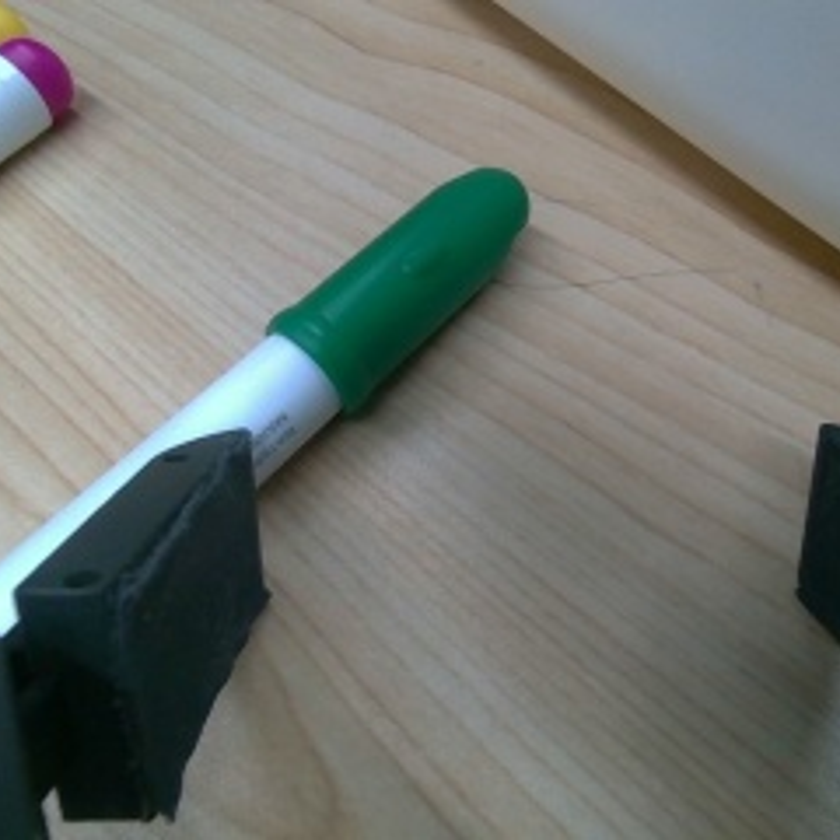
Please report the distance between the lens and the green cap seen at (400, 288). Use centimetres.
11.2 centimetres from the camera.

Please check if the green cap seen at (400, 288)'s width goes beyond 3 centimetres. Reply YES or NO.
NO

